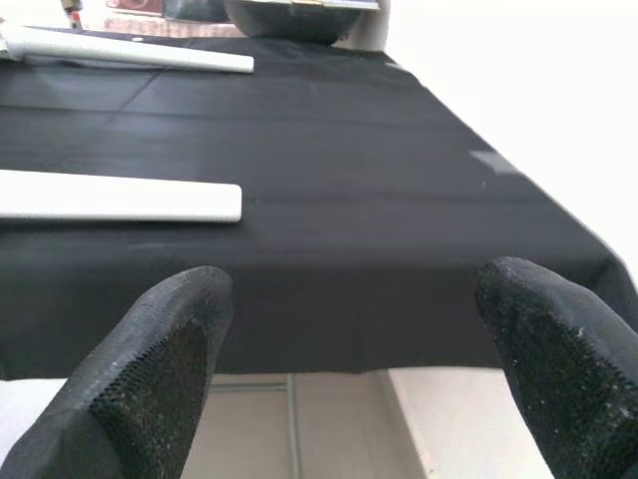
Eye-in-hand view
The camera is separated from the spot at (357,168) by 44.0 centimetres.
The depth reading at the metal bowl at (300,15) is 98.3 centimetres.
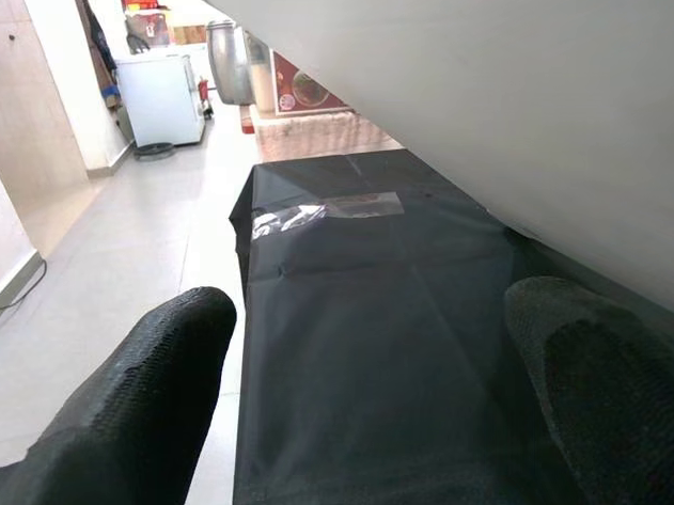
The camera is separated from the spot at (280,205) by 55.1 centimetres.
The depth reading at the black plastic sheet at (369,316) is 34.5 centimetres.
